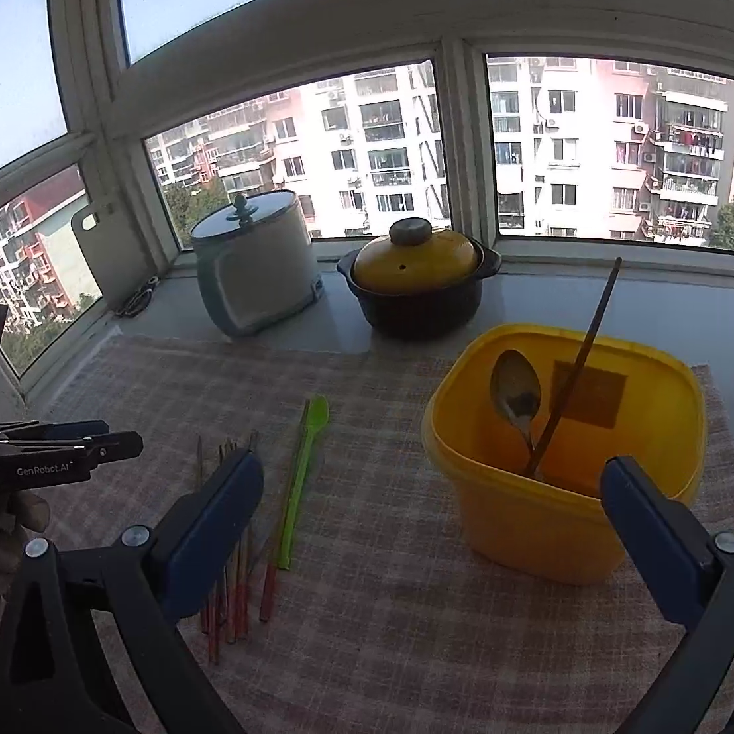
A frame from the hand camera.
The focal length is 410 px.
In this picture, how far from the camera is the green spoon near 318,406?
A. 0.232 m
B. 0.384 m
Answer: B
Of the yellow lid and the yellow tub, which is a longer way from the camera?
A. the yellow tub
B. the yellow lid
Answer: B
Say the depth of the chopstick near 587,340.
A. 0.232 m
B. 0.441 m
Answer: A
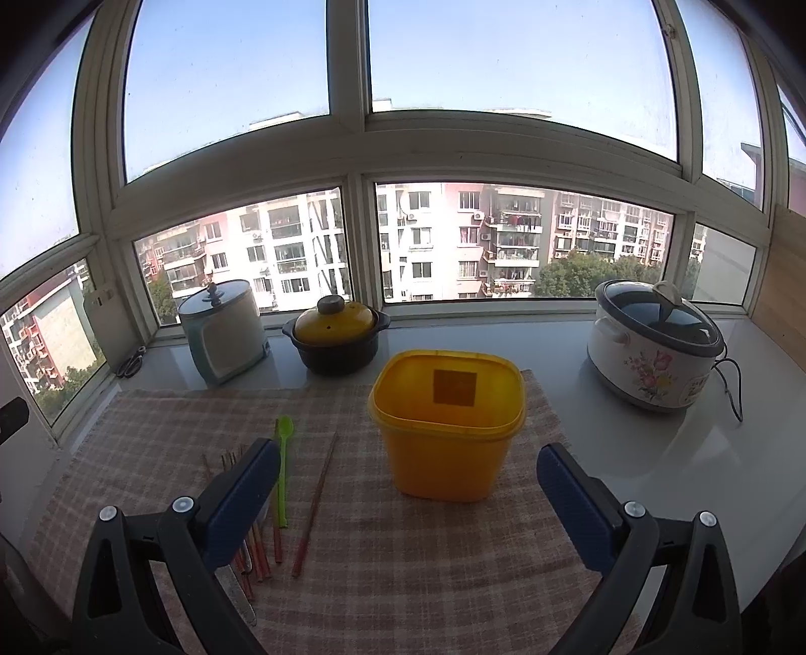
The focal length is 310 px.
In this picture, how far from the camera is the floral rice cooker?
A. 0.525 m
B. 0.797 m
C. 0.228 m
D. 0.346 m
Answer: D
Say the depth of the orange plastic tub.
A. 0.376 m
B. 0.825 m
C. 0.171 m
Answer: A
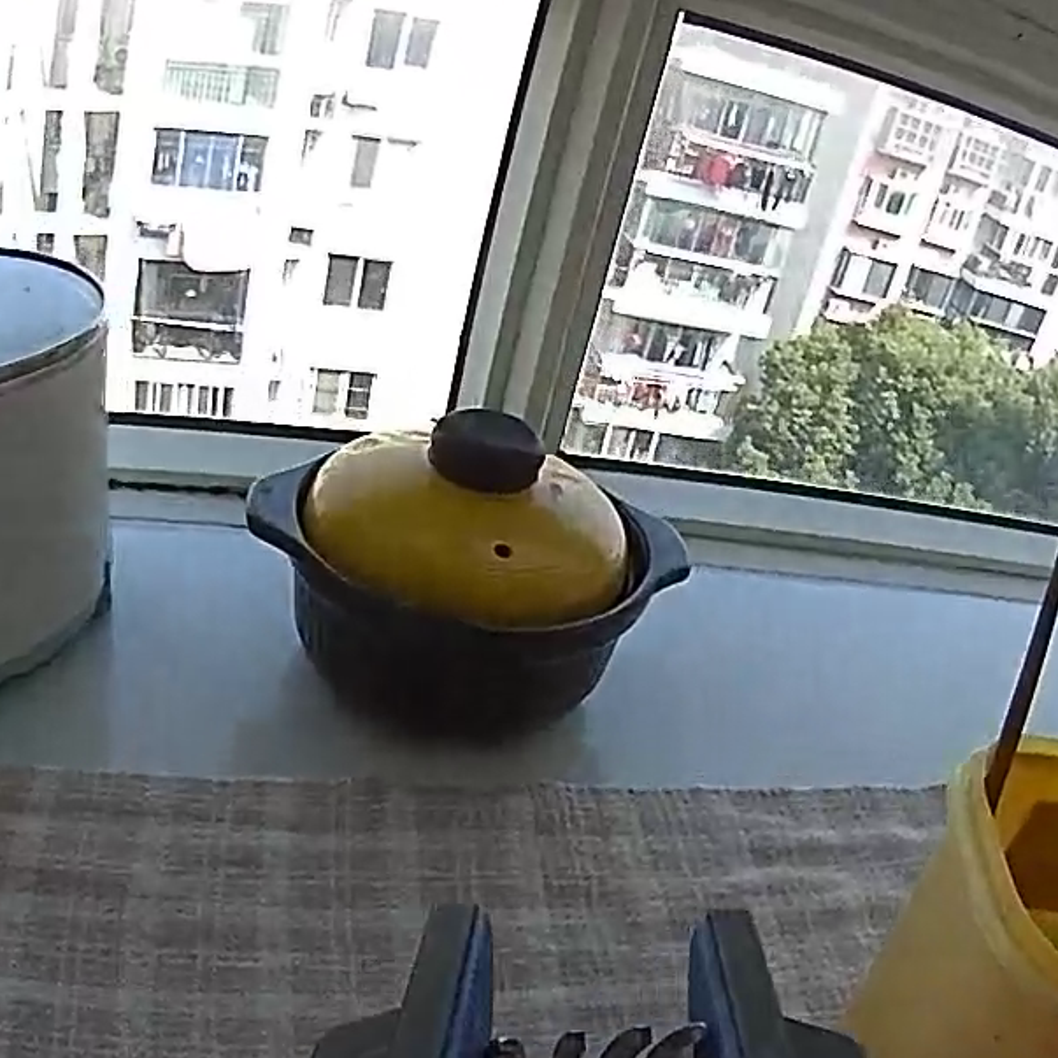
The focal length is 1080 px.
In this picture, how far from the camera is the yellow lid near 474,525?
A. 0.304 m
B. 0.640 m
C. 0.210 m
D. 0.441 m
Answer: D
